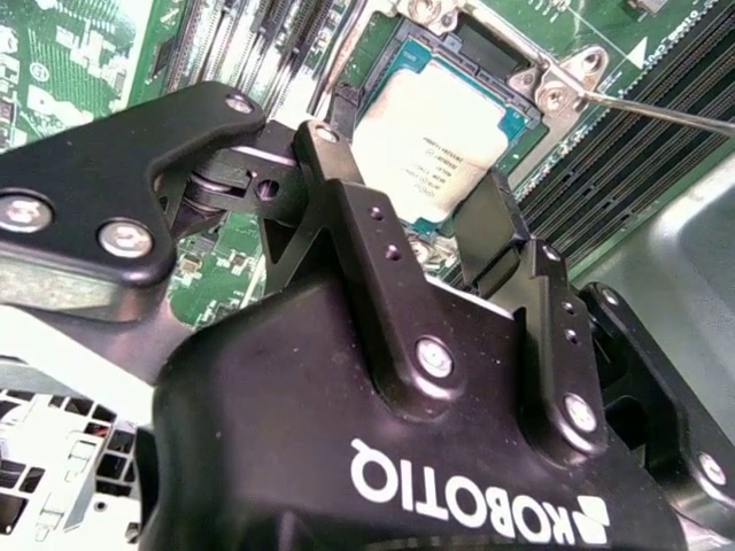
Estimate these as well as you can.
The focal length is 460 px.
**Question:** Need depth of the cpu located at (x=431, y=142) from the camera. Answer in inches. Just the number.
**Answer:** 5.6

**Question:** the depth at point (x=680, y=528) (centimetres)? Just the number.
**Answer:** 6.9

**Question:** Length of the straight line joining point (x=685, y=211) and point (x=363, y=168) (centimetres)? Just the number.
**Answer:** 11.6

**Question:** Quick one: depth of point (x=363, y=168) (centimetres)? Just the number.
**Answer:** 14.7

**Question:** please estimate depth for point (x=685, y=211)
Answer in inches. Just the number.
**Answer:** 6.3

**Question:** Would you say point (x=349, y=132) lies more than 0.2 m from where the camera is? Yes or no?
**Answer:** No.

